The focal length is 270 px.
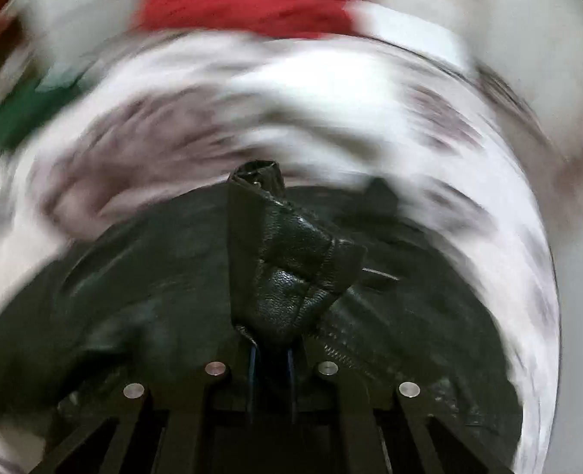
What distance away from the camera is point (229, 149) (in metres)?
0.348

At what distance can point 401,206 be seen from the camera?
0.333m

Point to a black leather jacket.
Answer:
[152,292]

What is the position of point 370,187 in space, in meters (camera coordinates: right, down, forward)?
(0.102, -0.064, 0.330)

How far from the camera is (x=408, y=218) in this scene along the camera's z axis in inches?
12.82

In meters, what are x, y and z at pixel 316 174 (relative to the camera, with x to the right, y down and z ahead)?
(0.033, -0.079, 0.331)

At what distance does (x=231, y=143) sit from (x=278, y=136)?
6.8 centimetres

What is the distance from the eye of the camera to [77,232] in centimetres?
26.3

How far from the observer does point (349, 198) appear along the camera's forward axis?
0.319 meters

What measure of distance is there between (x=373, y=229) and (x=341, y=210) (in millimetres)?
44

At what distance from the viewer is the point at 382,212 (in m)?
0.319

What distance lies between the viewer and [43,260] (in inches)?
9.23

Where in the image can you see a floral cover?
[509, 257]

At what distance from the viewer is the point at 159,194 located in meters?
0.313
